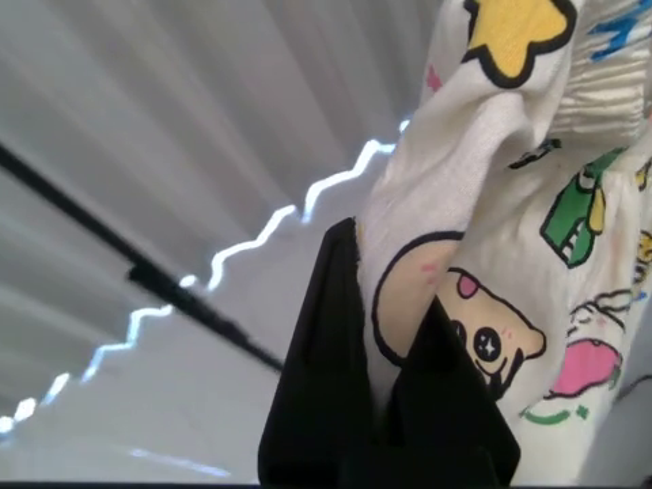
(1) Give the 3D distance separating the surface at (182, 360) and the surface at (117, 447). Reply in plain English.
Solution: The distance is about 31 centimetres.
(2) Please tell me the depth of the surface at (182, 360) as seen from the camera. Reply in plain English.
Solution: I'd say 140 centimetres.
(3) Guess how far the surface at (94, 197) is from the lens. Reply in plain English.
Solution: Its depth is about 119 centimetres.
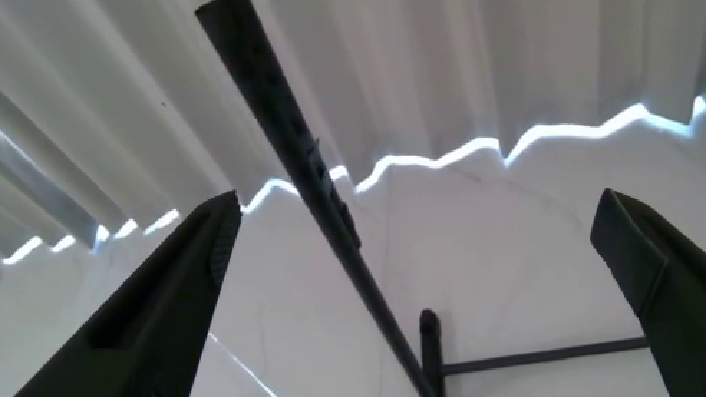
(4) Give the 3D distance separating the surface at (495, 86) and the surface at (332, 387). Reply in plain English.
Solution: The distance is about 77 centimetres.
(5) Please tell me the depth of the surface at (327, 118) as seen from the camera. Reply in plain English.
Solution: I'd say 120 centimetres.
(6) Guess how far the surface at (89, 134) is from the lens. Reply in plain English.
Solution: Its depth is about 128 centimetres.
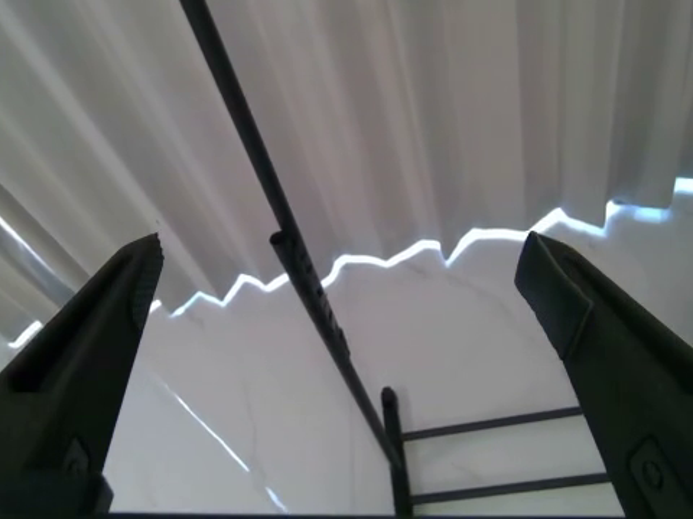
(7) Give the 3D distance separating the surface at (608, 202) and the surface at (413, 71). Reply in plain English.
Solution: The distance is about 71 centimetres.
(8) Please tell me the depth of the surface at (439, 260) as seen from the camera. Reply in plain English.
Solution: I'd say 148 centimetres.
(9) Guess how far the surface at (262, 496) is from the lens. Reply in plain English.
Solution: Its depth is about 109 centimetres.
